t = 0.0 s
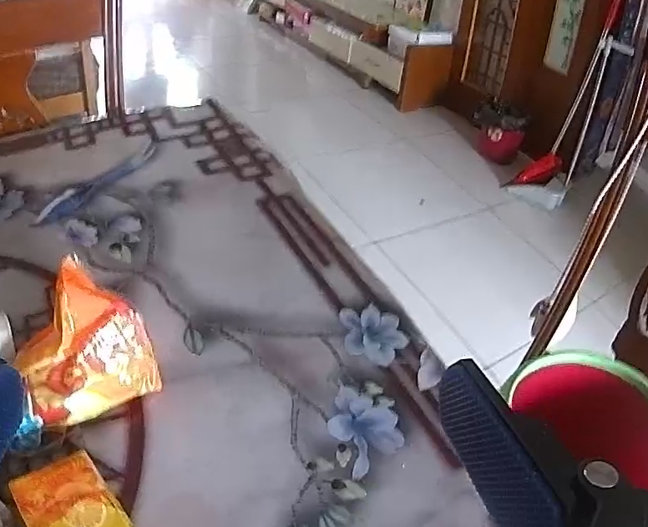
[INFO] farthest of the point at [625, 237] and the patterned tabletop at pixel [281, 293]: point at [625, 237]
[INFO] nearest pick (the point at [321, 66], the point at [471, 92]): point at [471, 92]
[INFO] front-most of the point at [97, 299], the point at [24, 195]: point at [97, 299]
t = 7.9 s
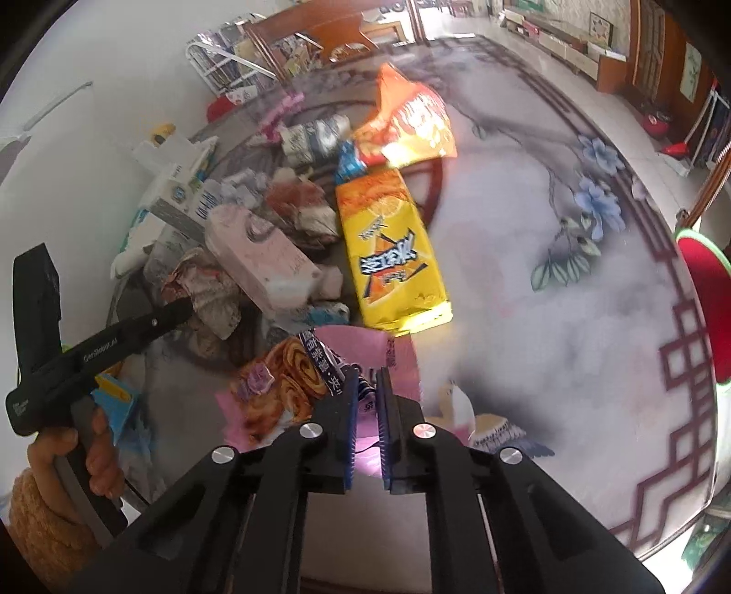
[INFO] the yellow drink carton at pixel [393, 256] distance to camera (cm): 19
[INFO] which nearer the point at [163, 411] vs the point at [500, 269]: point at [500, 269]
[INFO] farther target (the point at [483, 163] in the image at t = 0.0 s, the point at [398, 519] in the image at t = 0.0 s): point at [483, 163] in the image at t = 0.0 s
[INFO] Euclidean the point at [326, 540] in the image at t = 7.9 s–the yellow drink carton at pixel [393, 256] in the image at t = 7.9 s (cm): 22
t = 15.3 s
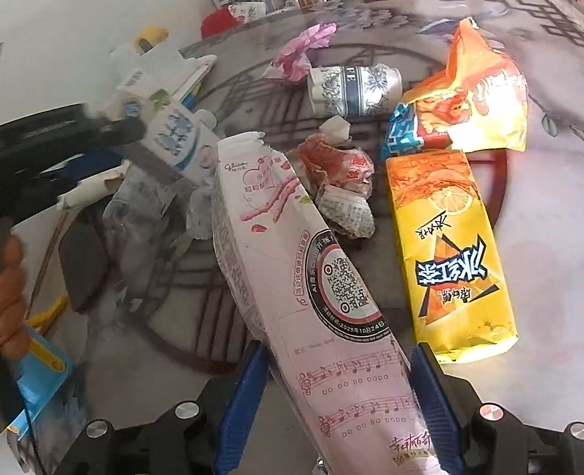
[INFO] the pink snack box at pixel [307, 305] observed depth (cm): 11
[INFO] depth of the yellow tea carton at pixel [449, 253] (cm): 16
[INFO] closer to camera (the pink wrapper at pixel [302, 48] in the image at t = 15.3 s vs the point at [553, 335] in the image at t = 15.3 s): point at [553, 335] in the image at t = 15.3 s
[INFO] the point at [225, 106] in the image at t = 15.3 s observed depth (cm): 40
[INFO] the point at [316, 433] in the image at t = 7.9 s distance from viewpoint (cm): 8
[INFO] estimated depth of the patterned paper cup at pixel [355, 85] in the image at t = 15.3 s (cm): 26
